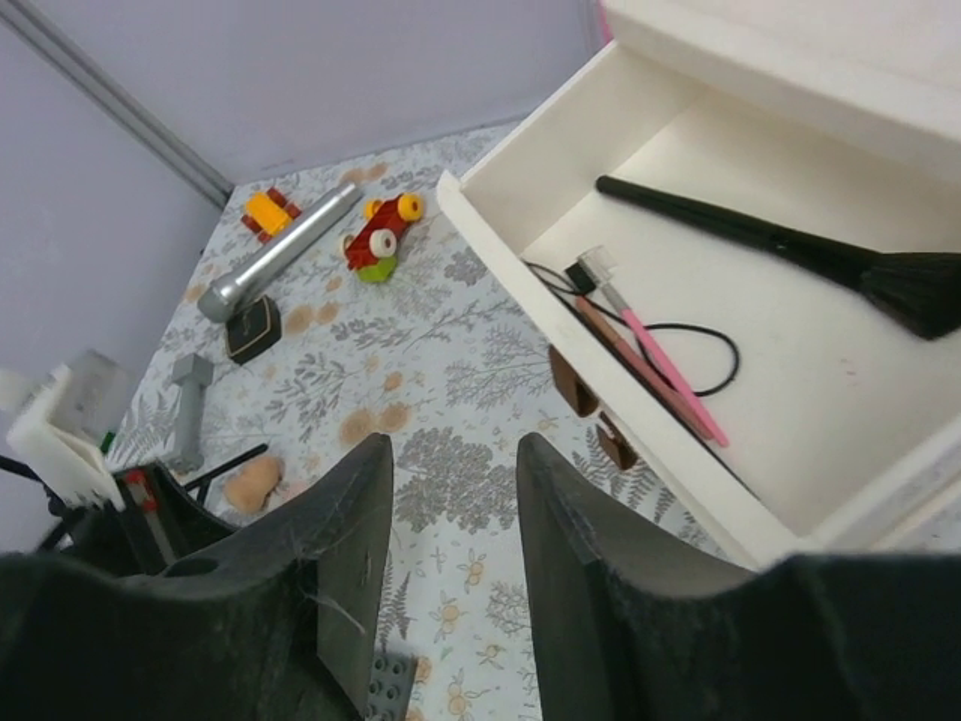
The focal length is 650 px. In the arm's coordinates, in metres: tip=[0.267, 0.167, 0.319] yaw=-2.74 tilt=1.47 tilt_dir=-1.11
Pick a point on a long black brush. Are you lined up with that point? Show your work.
Long black brush: pixel (925, 286)
Spot straight below the gripper: (644, 599)
Offset right in the picture: about 0.132 m
Offset up in the picture: about 0.096 m
Picture right, in the arm's axes = (cos(yaw), sin(yaw)) = (cos(-2.74), sin(-2.74)) = (-0.920, -0.391)
Picture up, in the arm's axes = (-sin(yaw), cos(yaw)) = (0.391, -0.920)
Move = offset right * picture right + offset up * picture up = 0.132 * (-0.920, -0.391) + 0.096 * (0.391, -0.920) = (-0.084, -0.140) m
Target = tip + move = (0.267, 0.167) + (-0.084, -0.140) = (0.183, 0.027) m
Distance to move = sqrt((-0.084)^2 + (-0.140)^2) = 0.163 m
Lined up (within 0.02 m)? 0.163 >= 0.02, so no
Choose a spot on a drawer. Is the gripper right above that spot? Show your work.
Drawer: pixel (864, 412)
Spot straight below the gripper: (644, 599)
Offset right in the picture: about 0.099 m
Offset up in the picture: about 0.058 m
Picture right, in the arm's axes = (cos(yaw), sin(yaw)) = (cos(-2.74), sin(-2.74)) = (-0.920, -0.391)
Picture up, in the arm's axes = (-sin(yaw), cos(yaw)) = (0.391, -0.920)
Move = offset right * picture right + offset up * picture up = 0.099 * (-0.920, -0.391) + 0.058 * (0.391, -0.920) = (-0.068, -0.092) m
Target = tip + move = (0.267, 0.167) + (-0.068, -0.092) = (0.199, 0.075) m
Distance to move = sqrt((-0.068)^2 + (-0.092)^2) = 0.114 m
Lined up (within 0.02 m)? 0.114 >= 0.02, so no
